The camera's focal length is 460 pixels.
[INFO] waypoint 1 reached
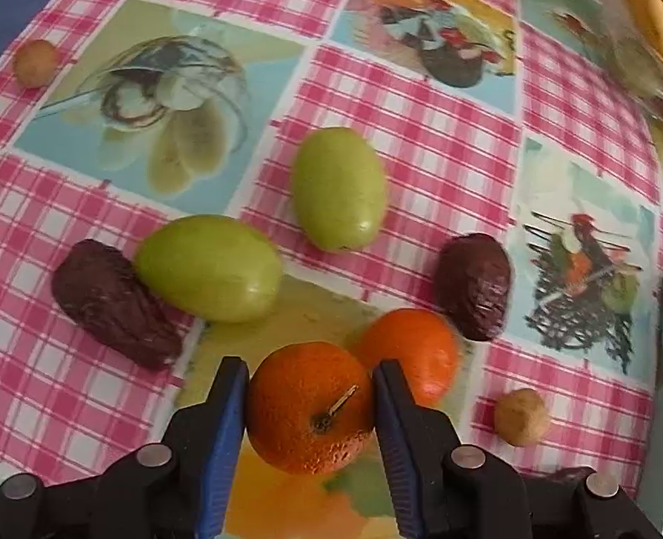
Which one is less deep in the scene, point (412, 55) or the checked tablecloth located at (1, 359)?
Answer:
The checked tablecloth located at (1, 359).
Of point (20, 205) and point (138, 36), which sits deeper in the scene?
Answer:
Point (138, 36).
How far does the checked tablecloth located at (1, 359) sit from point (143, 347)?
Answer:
67 millimetres.
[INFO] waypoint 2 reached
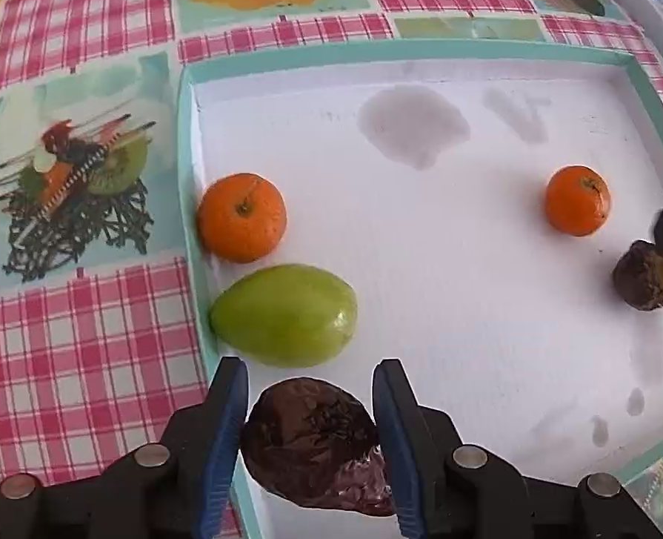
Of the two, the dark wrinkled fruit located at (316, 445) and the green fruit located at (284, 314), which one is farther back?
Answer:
The green fruit.
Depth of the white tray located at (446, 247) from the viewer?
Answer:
205 millimetres.
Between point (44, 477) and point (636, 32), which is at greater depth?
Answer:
Point (636, 32).
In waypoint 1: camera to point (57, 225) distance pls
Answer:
166 millimetres.
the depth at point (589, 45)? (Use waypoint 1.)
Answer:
305 millimetres.
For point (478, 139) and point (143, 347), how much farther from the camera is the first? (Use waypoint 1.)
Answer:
84 millimetres.
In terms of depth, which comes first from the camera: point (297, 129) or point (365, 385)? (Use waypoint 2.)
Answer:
Point (365, 385).
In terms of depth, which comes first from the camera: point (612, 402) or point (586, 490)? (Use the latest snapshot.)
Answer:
Point (586, 490).
